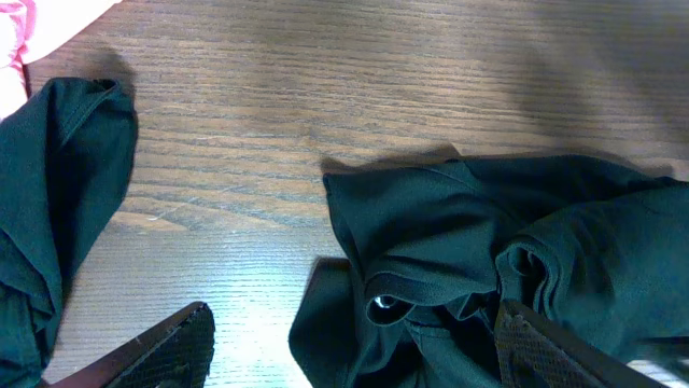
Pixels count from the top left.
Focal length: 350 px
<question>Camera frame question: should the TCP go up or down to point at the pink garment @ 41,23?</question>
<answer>up</answer>
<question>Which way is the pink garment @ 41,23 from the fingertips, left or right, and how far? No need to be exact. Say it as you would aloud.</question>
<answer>left: two hundred six millimetres</answer>
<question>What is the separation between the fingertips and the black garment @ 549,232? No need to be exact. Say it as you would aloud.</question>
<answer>two hundred five millimetres</answer>
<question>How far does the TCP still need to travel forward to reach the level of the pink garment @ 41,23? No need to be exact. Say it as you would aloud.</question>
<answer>one hundred eighty-nine millimetres</answer>
